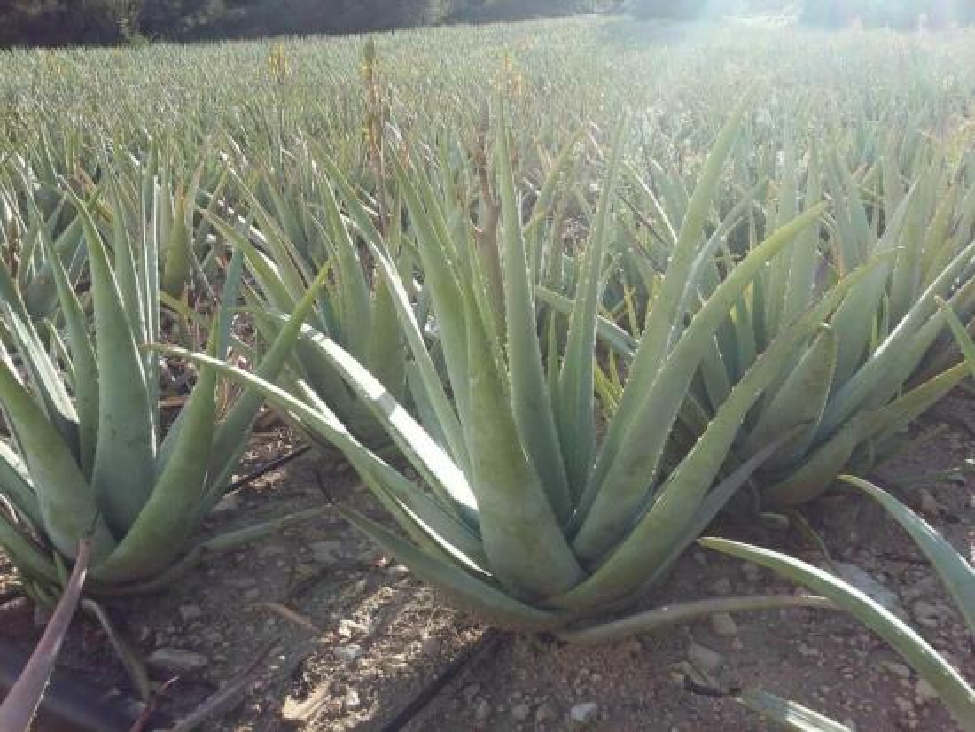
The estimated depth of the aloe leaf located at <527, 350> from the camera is 160.2 cm.
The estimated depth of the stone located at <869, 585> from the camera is 180.7 cm.
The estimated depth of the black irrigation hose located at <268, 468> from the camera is 213.3 cm.
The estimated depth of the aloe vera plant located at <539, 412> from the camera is 163.9 cm.
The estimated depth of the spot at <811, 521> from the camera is 194.7 cm.
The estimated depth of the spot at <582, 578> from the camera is 163.9 cm.
